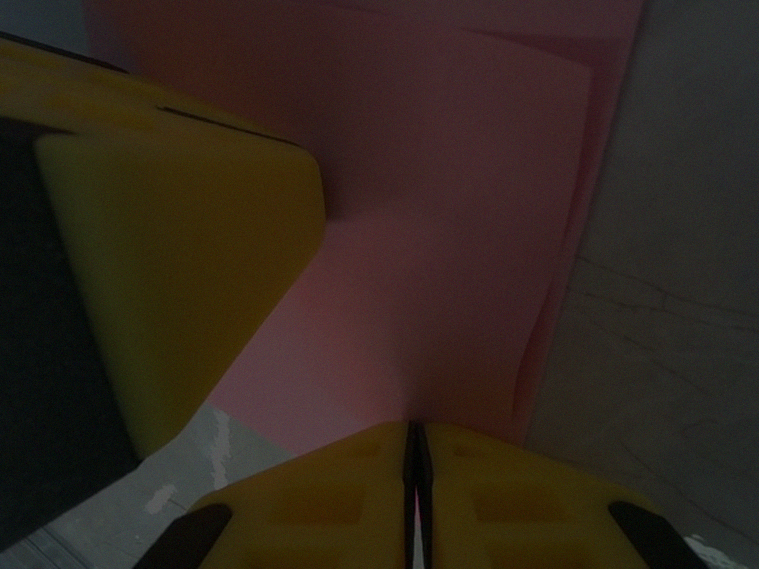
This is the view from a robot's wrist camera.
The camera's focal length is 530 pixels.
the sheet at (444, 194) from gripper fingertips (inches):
1.9
